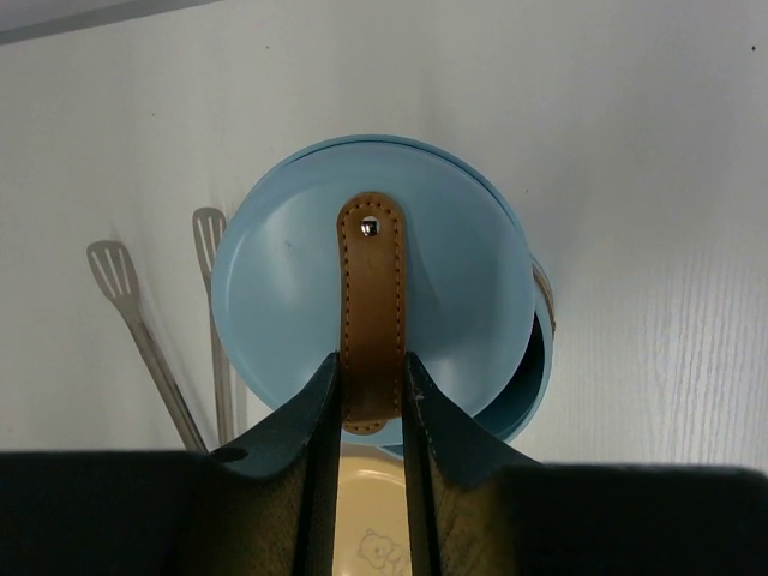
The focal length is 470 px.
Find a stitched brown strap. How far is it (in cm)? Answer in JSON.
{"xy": [375, 257], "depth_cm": 13.4}
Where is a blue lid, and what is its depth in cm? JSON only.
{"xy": [276, 288], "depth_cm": 14.5}
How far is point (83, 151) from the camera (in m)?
0.47
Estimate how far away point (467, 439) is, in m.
0.08
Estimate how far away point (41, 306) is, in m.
0.52
